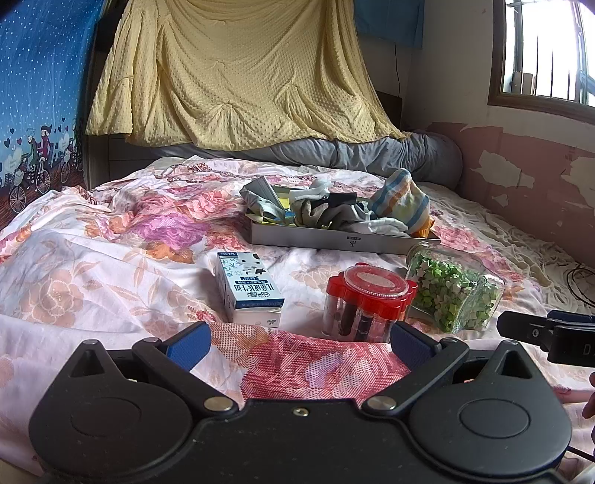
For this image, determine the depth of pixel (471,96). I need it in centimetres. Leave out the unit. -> 117.7
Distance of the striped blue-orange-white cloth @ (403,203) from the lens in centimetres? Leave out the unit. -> 47.2
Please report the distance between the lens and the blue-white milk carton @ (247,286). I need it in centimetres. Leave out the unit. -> 29.0
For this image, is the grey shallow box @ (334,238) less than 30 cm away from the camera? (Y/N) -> N
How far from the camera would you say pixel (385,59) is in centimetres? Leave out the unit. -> 166.2
